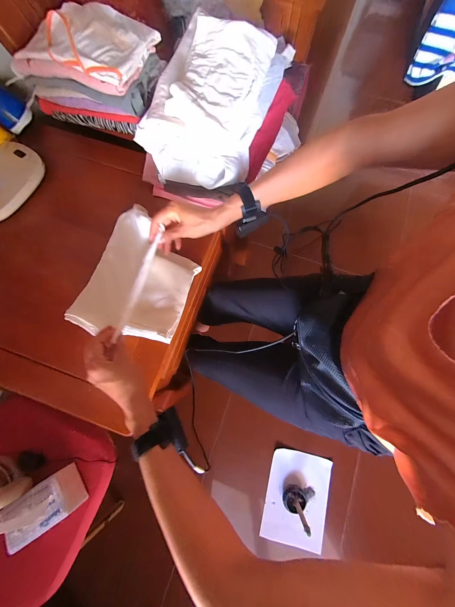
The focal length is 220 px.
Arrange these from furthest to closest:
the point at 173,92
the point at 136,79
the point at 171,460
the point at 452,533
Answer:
the point at 136,79
the point at 173,92
the point at 171,460
the point at 452,533

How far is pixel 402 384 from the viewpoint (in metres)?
0.199

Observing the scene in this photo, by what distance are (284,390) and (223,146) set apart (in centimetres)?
52.9

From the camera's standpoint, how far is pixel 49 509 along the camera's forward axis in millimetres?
470

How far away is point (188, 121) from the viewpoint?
15.94 inches

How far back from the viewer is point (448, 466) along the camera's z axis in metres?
0.150

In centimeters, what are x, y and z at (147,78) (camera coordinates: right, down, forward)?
(-17.4, -48.6, 47.7)

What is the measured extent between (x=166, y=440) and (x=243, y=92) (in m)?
0.612

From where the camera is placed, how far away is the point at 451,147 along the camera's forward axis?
227mm

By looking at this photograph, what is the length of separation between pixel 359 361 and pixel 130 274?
0.455 meters

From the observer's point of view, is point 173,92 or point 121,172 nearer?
point 173,92

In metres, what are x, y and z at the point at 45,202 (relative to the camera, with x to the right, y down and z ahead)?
(-0.453, -0.252, 0.550)

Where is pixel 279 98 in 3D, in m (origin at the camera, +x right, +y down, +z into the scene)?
(0.107, -0.421, 0.453)

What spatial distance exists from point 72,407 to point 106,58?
0.682 m

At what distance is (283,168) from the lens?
1.206ft

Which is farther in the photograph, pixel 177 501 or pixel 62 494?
pixel 62 494

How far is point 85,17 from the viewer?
43.4 cm

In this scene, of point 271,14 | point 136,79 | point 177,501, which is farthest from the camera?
point 271,14

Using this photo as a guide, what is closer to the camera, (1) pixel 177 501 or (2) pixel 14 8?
(1) pixel 177 501

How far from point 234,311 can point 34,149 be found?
2.190 feet

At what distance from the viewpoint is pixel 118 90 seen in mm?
442

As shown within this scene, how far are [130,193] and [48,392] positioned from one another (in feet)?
1.621

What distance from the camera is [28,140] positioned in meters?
0.576
